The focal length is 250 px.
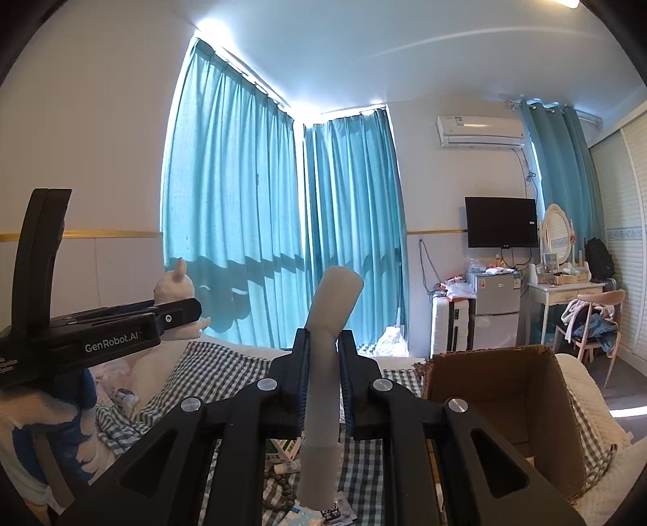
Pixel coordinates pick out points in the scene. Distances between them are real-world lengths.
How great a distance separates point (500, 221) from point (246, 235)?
2.002m

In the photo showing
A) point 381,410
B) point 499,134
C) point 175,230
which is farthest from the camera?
point 499,134

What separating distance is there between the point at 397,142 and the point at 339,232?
1.047 m

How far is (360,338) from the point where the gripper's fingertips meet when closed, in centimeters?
234.5

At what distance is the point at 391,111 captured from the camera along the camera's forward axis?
2.026m

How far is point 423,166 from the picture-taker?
1.974 metres

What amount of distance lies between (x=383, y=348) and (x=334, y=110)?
2.298 meters

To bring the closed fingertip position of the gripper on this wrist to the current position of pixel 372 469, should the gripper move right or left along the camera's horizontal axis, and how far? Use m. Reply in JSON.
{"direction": "right", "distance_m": 0.083}

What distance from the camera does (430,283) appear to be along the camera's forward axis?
2033 mm

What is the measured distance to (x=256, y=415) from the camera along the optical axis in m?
0.062

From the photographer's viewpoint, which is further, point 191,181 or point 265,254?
point 265,254

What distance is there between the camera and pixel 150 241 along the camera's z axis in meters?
0.829

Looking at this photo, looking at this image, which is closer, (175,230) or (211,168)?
(175,230)

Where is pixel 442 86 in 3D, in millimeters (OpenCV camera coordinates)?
(1098, -1680, 1614)

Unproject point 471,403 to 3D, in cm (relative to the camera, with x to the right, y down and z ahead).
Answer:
(28.0, 24.7, 35.9)

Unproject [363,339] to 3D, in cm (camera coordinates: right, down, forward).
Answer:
(40.2, 66.2, 235.2)

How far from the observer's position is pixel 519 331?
5.395ft

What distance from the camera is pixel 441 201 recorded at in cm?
194.4

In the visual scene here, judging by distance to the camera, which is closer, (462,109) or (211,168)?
(211,168)

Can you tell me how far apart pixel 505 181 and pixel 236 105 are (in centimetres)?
227.6

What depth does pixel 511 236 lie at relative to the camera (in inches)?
66.02

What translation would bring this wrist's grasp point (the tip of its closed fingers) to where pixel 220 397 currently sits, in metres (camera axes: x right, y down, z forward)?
(-0.245, 0.264, 0.380)

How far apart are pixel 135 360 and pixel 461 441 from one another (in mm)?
997

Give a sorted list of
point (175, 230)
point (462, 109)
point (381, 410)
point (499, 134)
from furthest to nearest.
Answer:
1. point (462, 109)
2. point (499, 134)
3. point (175, 230)
4. point (381, 410)

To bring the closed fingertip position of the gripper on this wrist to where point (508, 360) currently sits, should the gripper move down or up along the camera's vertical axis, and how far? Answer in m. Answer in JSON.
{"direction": "down", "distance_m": 0.106}

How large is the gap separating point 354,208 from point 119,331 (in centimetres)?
232.8

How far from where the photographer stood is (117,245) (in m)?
0.671
